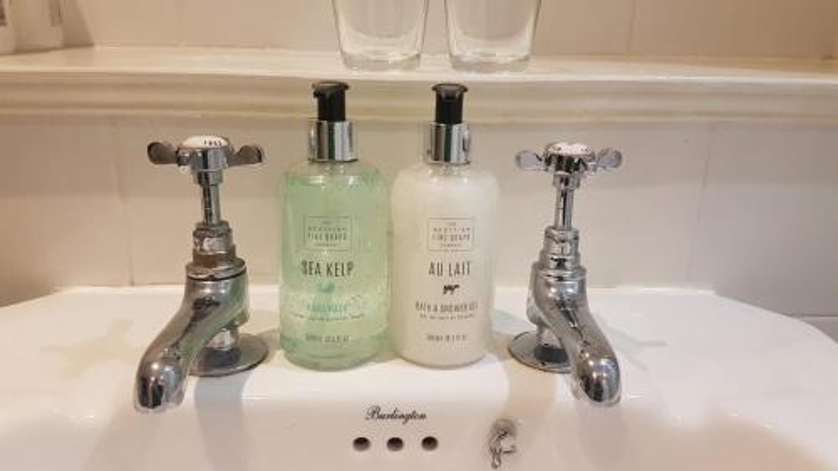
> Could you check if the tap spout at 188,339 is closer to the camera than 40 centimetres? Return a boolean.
false
